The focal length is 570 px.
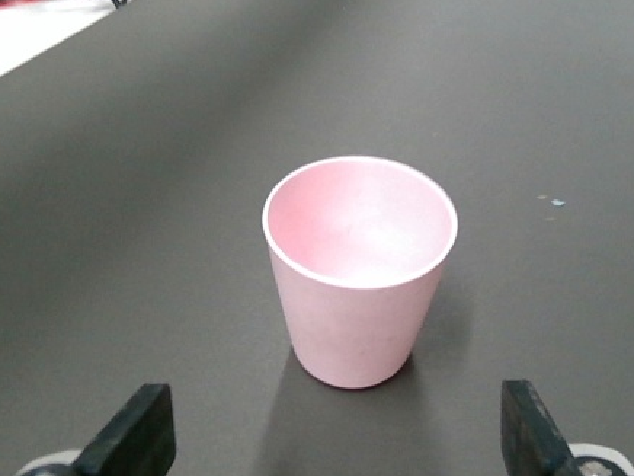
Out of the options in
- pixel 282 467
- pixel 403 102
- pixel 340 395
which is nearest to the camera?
pixel 282 467

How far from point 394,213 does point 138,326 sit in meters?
0.134

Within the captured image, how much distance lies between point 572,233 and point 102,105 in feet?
1.131

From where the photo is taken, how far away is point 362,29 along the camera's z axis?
1.783ft

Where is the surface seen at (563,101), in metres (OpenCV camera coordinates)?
(0.207, -0.114, 0.448)

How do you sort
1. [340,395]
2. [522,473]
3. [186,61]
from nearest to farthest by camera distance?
1. [522,473]
2. [340,395]
3. [186,61]

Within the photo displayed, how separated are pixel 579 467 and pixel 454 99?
38.2 cm

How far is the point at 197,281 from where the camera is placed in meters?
0.303

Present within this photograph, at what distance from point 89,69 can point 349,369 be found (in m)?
0.365

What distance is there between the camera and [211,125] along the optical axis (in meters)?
0.414

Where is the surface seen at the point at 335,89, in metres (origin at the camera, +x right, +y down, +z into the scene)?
(0.015, -0.121, 0.456)

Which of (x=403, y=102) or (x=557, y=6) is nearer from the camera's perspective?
(x=403, y=102)

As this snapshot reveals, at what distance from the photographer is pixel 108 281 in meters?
0.303

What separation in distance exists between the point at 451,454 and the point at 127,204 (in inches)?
9.14

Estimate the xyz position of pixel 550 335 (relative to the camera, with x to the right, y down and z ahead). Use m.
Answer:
(0.117, 0.049, 0.274)

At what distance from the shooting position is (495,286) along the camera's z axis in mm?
299

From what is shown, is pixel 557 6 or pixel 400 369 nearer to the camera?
pixel 400 369

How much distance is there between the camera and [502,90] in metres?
0.459

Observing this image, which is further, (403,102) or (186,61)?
(186,61)

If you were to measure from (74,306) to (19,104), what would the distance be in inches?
8.60

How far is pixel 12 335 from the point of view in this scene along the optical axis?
0.279 m

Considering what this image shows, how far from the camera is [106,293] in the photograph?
297 mm

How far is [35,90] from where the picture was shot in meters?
0.448
